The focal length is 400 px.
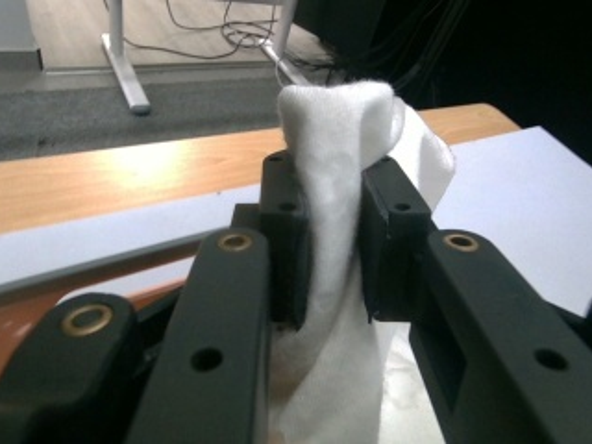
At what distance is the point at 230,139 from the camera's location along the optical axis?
447 mm

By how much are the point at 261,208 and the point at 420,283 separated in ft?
0.12

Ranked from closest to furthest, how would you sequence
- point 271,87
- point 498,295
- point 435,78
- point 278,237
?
point 498,295, point 278,237, point 435,78, point 271,87

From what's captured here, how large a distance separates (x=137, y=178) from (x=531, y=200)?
0.47 meters

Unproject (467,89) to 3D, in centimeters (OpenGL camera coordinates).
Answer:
(60.5, 46.8, -141.0)

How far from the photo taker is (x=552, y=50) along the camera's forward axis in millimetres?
1127

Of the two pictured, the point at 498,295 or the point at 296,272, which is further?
the point at 296,272

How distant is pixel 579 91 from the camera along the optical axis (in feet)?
3.54

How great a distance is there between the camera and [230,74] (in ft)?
5.68

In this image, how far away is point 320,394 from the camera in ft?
0.35

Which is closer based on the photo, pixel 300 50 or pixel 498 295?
pixel 498 295

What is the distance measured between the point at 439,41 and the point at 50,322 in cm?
163.2

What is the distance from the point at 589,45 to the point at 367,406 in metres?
1.30

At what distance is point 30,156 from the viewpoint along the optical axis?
112.1 cm

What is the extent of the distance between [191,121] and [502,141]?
1113 mm

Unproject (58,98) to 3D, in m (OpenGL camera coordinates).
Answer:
(-0.783, 0.405, -1.308)

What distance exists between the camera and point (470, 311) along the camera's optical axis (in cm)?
6.2

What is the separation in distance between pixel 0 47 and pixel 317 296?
1601 mm

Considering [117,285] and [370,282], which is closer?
[370,282]

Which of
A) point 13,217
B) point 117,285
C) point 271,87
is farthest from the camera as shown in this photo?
point 271,87

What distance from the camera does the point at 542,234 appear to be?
18.24 inches

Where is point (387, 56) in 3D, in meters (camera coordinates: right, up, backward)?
(0.393, 0.711, -1.712)

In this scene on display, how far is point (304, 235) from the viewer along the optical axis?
8.9 cm
